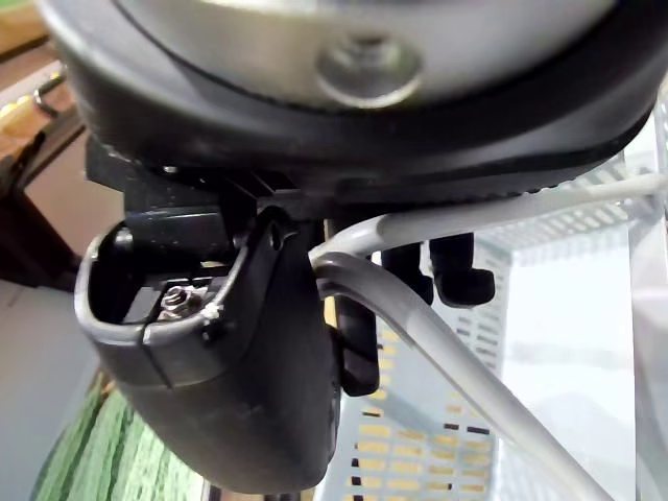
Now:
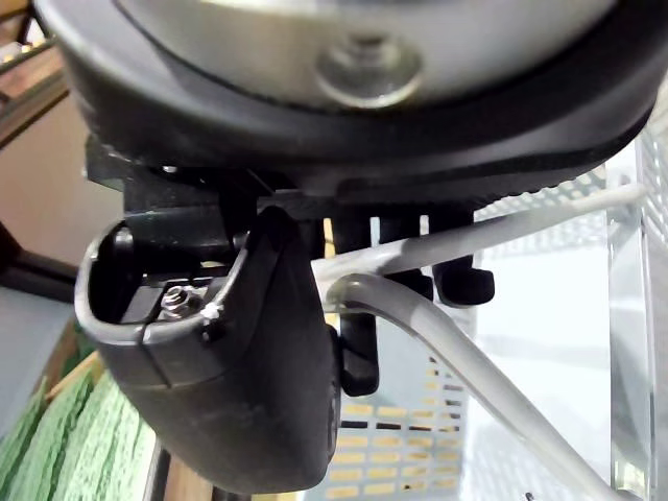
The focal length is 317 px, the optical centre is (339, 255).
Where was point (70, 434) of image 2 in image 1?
[127, 428]
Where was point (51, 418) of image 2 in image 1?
[109, 412]
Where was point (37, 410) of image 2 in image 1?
[94, 405]
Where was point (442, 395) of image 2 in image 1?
hidden
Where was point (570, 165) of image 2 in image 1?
on the gripper
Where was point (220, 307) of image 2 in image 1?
on the gripper
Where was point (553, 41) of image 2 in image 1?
on the gripper
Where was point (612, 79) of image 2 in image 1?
on the gripper
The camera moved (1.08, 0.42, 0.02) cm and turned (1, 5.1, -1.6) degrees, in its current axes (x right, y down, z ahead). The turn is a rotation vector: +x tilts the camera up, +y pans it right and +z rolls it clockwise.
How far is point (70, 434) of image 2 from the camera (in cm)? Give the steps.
Same point in image 1: (127, 428)
Lens distortion: small
Corrected for the turn = (127, 428) rotated by (-1, -5.1, 1.6) degrees = (76, 441)
Disparity in y = 441 − 434 = 7 px, too small to triangulate
Depth ≈ 36.5 cm
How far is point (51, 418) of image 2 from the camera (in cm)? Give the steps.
Same point in image 1: (109, 412)
Lens distortion: small
Corrected for the turn = (109, 412) rotated by (-1, -5.1, 1.6) degrees = (55, 424)
Disparity in y = 424 − 418 = 6 px, too small to triangulate
Depth ≈ 40.9 cm
